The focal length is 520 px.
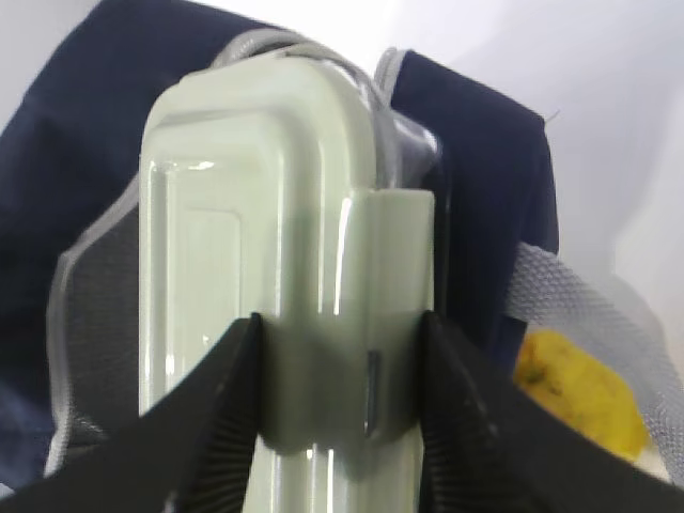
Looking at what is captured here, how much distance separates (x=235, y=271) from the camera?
0.120m

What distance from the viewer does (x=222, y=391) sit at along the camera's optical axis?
0.274 ft

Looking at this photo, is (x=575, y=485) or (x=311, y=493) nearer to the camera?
(x=575, y=485)

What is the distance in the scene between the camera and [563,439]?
7.2 centimetres

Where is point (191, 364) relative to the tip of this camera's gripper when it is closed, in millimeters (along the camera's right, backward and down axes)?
(-39, -18, 8)

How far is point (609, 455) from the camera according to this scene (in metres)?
0.068

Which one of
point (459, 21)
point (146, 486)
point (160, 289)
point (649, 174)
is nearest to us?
point (146, 486)

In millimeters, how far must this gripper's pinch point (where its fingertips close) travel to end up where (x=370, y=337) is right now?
25

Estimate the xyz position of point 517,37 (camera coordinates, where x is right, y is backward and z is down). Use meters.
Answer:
(0.115, -0.351, -0.132)

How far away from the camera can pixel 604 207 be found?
28.9 centimetres

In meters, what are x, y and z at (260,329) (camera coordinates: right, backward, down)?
(-0.017, -0.108, 0.019)

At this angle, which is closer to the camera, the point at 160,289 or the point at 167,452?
the point at 167,452

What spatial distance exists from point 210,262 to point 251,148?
0.110ft

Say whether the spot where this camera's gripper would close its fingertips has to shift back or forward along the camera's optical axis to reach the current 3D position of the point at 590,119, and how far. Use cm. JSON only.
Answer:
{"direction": "forward", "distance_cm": 18.4}

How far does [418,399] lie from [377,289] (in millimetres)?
30

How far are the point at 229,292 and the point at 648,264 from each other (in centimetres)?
23.2

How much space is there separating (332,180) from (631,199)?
0.239 m

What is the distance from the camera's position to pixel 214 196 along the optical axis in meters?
0.124

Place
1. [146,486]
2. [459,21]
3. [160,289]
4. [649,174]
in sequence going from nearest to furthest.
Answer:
[146,486]
[160,289]
[649,174]
[459,21]

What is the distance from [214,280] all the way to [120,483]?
68mm

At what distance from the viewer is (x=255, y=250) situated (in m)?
0.112

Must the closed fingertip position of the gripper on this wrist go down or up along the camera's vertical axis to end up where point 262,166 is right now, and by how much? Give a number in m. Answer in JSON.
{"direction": "up", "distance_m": 0.040}

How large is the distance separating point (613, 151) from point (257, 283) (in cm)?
25.2

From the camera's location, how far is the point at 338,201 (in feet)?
0.320

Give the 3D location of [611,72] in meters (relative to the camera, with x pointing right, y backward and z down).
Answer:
(0.153, -0.303, -0.094)

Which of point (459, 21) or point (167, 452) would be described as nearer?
point (167, 452)

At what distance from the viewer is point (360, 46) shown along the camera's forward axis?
455 mm
